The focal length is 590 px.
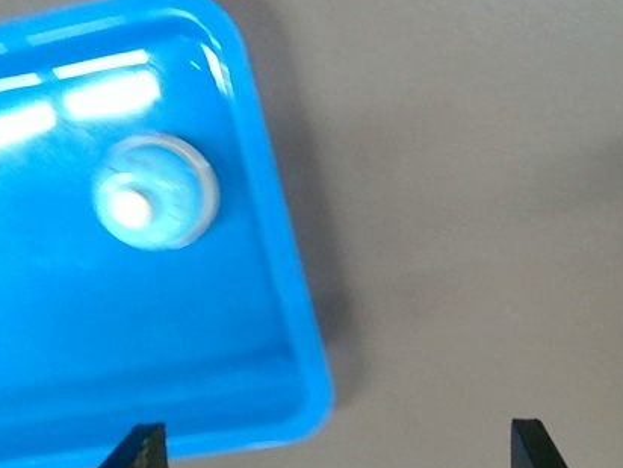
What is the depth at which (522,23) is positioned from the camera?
0.289m

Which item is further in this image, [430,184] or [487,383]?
[487,383]

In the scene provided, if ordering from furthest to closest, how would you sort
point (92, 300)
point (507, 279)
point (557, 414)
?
point (92, 300) → point (557, 414) → point (507, 279)

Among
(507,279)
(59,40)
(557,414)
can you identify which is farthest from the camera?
(557,414)

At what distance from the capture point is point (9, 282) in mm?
388

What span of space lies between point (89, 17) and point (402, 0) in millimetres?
155

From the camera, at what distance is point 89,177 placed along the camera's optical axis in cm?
35.5

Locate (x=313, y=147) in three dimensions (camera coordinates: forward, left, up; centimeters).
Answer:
(32.9, -0.2, 4.8)

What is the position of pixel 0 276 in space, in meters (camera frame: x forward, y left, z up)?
(0.387, 0.192, -0.026)

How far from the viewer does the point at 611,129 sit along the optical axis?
0.297 m

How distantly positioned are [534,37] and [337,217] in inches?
5.71

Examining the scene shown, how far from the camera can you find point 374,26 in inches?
11.91

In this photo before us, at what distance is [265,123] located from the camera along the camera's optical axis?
1.081 ft

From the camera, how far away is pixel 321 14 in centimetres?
30.5

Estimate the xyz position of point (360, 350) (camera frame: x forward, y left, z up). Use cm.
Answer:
(36.6, -3.1, -7.2)

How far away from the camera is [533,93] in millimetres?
299

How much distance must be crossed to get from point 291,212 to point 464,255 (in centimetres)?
10.4

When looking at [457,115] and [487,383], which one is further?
[487,383]

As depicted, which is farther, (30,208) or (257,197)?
(30,208)

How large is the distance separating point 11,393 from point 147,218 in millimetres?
194

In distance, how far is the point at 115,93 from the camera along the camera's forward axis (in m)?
0.336

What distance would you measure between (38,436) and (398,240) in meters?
0.276

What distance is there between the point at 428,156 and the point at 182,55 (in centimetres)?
14.4
